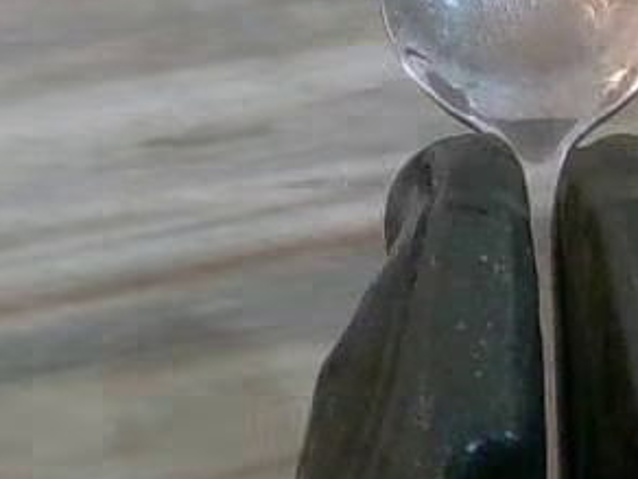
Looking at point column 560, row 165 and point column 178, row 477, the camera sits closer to point column 560, row 165.
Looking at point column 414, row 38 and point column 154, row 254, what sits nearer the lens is point column 414, row 38.
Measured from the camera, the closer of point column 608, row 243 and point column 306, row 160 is point column 608, row 243.
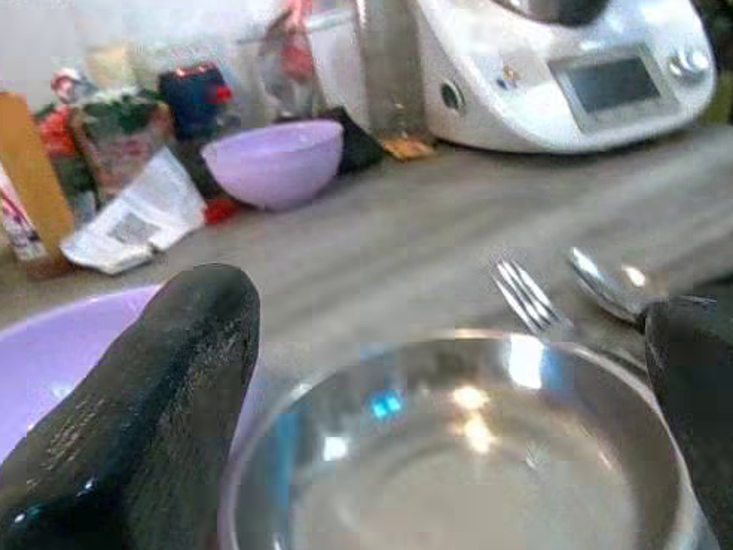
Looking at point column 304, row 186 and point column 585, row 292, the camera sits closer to point column 585, row 292.
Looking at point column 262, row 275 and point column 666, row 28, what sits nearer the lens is point column 262, row 275.
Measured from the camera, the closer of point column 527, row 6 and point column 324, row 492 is point column 324, row 492.
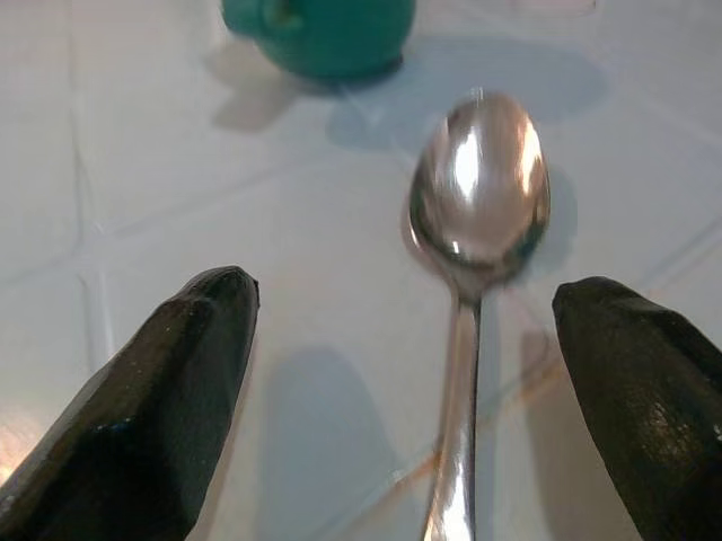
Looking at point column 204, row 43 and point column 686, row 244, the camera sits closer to point column 686, row 244.
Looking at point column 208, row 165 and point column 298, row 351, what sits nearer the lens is point column 298, row 351.
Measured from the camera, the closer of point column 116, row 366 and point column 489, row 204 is point column 116, row 366.
